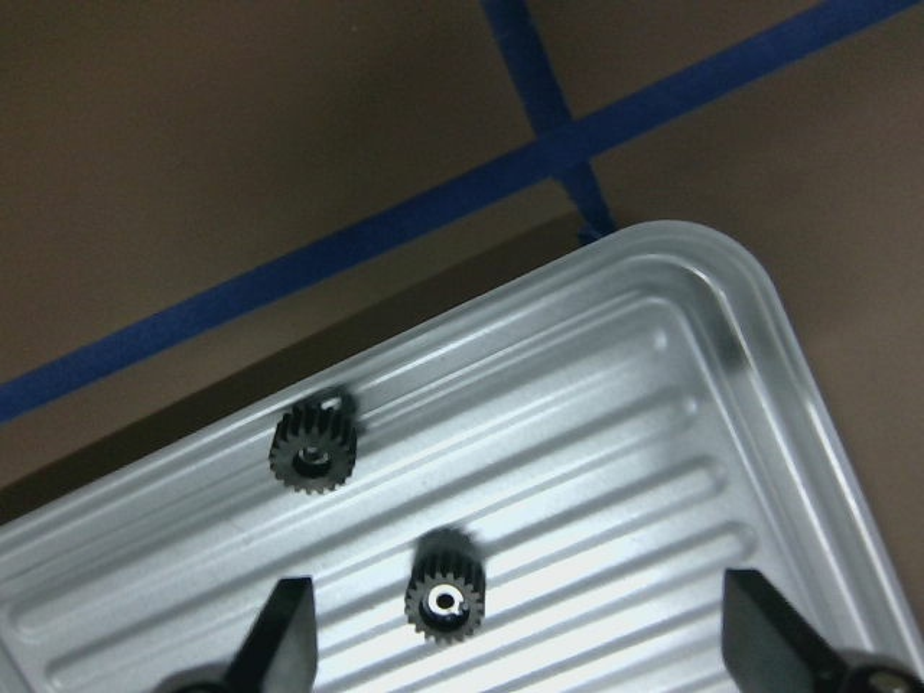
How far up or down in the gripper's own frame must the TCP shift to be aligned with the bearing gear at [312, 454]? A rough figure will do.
The gripper should go 0.03 m up.
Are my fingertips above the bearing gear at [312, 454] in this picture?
No.
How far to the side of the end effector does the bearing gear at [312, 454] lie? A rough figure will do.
Maybe 0.05 m left.
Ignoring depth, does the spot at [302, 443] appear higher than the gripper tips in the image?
Yes.
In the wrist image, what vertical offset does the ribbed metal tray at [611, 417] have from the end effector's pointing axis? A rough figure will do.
Jog 0.04 m up.
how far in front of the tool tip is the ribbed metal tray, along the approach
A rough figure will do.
About 0.03 m.
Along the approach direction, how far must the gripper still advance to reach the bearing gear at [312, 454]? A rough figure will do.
Estimated 0.02 m.
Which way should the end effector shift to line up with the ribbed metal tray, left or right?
Hmm, right.
